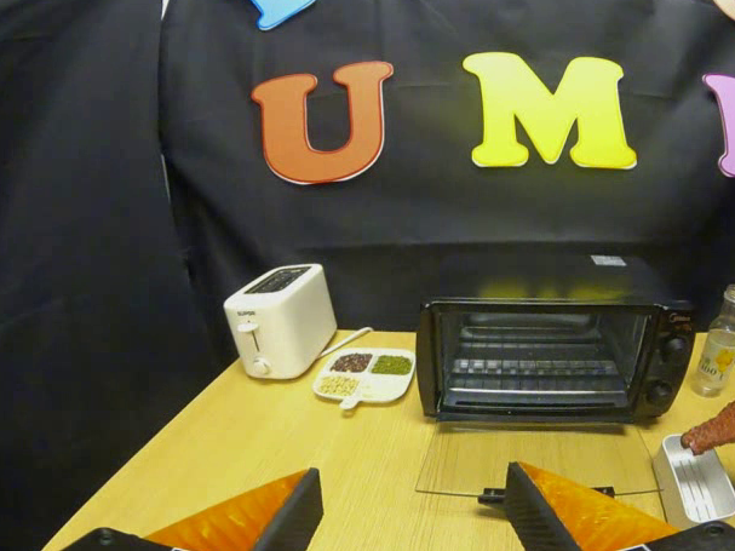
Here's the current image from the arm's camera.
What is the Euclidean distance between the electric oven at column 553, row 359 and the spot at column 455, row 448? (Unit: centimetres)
20.7 centimetres
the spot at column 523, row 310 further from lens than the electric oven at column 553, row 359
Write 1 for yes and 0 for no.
0
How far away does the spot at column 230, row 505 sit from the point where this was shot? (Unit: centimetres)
10.3 centimetres
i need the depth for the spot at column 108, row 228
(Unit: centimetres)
65.2 centimetres
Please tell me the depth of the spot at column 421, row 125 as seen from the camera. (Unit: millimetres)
710 millimetres
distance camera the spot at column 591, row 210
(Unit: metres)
0.663 metres
